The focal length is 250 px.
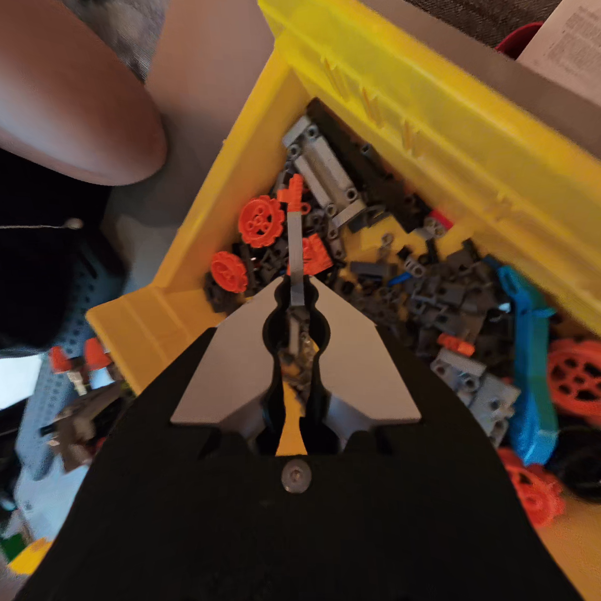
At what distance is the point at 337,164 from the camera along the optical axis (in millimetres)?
160

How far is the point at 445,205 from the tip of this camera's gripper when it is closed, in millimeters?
91

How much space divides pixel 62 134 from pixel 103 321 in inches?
5.31

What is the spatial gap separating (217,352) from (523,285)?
0.502 feet

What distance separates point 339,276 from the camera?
0.193 m

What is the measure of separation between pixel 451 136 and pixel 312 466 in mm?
109

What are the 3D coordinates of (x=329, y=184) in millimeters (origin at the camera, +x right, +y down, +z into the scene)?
(19, -78, 169)

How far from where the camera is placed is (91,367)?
18.5 centimetres

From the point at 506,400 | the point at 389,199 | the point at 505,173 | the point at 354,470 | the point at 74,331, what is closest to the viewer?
the point at 354,470

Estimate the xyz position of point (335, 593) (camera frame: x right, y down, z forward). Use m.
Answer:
(0.005, 0.043, 0.037)

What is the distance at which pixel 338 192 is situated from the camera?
168 mm

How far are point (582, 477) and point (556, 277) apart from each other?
3.70 inches

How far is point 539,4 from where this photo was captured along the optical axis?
60.6 centimetres

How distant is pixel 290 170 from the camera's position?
0.187 meters

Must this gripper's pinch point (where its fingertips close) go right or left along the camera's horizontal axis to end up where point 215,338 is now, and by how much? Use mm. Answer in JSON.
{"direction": "left", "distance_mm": 29}

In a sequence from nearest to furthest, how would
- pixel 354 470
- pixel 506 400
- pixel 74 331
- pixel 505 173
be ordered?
1. pixel 354 470
2. pixel 505 173
3. pixel 506 400
4. pixel 74 331

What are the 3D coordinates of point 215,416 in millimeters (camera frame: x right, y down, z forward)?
(-22, 30, 65)

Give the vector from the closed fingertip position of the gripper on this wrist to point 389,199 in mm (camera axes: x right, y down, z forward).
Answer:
(56, -49, 2)

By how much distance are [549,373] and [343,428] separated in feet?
0.441

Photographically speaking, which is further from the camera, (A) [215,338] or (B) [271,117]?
(B) [271,117]

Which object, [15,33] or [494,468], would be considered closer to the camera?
[494,468]

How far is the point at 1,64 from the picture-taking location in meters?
0.140

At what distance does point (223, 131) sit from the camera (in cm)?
22.7

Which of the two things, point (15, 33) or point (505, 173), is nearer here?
point (505, 173)

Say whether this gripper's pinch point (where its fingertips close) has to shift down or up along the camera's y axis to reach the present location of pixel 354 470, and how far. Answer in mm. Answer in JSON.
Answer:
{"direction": "down", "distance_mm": 48}

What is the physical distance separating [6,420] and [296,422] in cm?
159.6

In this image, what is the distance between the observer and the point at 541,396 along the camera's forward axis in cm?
11.9
